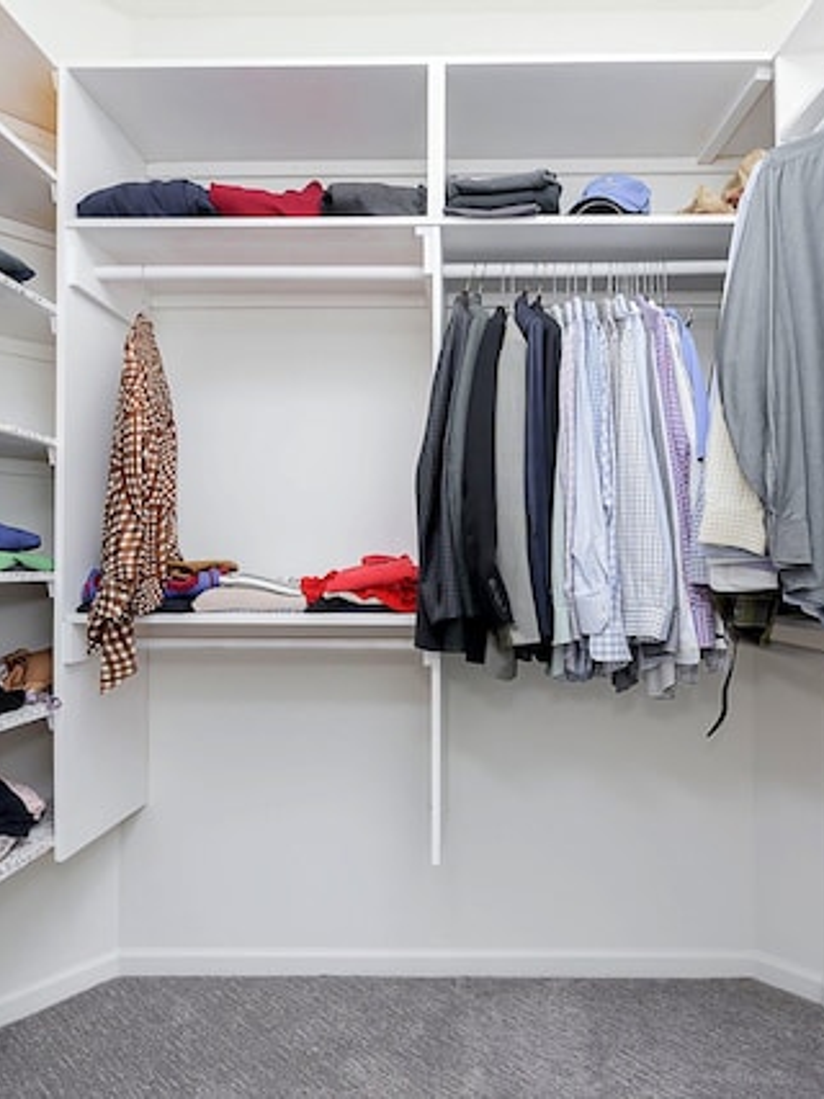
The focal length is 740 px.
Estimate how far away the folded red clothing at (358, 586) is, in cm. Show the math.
Opposite edges: (301, 578), (418, 584)
True size ≈ 28.1 cm
Apparent size = sqrt((418 - 301)^2 + (584 - 578)^2) = 117 px
Distance = focal length * true size / apparent size = 740 * 28.1 / 117 = 177.7 cm
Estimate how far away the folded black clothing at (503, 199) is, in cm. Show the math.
Opposite edges: (445, 208), (560, 197)
True size ≈ 26.4 cm
Apparent size = sqrt((560 - 445)^2 + (208 - 197)^2) = 116 px
Distance = focal length * true size / apparent size = 740 * 26.4 / 116 = 168.4 cm
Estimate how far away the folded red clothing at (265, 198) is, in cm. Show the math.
Opposite edges: (208, 198), (324, 198)
True size ≈ 27.4 cm
Apparent size = 324 - 208 = 116 px
Distance = focal length * true size / apparent size = 740 * 27.4 / 116 = 174.8 cm
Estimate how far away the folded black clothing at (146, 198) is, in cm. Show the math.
Opposite edges: (75, 208), (214, 206)
True size ≈ 32.6 cm
Apparent size = sqrt((214 - 75)^2 + (208 - 206)^2) = 139 px
Distance = focal length * true size / apparent size = 740 * 32.6 / 139 = 173.6 cm
